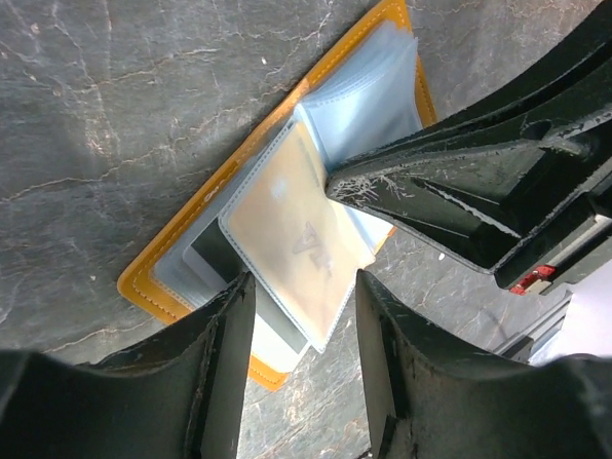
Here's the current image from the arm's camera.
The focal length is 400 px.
1. Which is closest to the camera between the point at (234, 38) and the point at (56, 182)?
The point at (56, 182)
2. Depth comparison between the point at (25, 276) and the point at (287, 436): which is farther?
The point at (287, 436)
3. is the point at (215, 46) closer than 6 cm to the camera
No
4. Let me know the depth of the point at (294, 139). Round it.
15 cm
